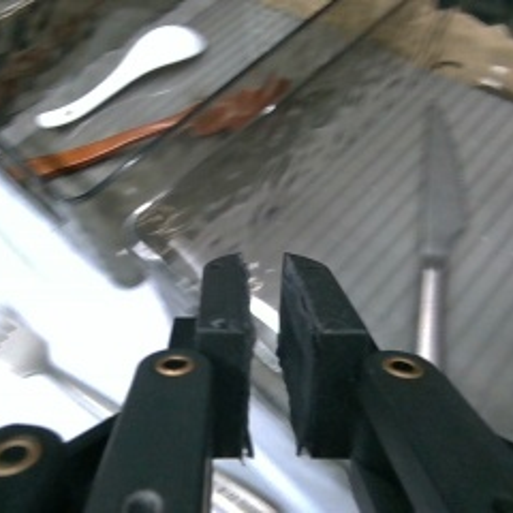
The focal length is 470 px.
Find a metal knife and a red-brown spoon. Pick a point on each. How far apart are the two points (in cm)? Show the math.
Metal knife: pixel (437, 214), depth ≈ 24.4 cm
Red-brown spoon: pixel (221, 114), depth ≈ 21.3 cm
Difference across the image ≈ 12.2 cm
Depth difference = 24.4 − 21.3 = 3.1 cm
Distance = √(difference across the image² + depth difference²) = √(12.2² + 3.1²) = 12.6 cm
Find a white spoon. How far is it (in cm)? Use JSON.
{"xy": [127, 69], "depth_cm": 32.6}
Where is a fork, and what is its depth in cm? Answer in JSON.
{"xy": [3, 330], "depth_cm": 24.2}
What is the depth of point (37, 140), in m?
0.32
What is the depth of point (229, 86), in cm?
20.8
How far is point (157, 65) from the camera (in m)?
0.33
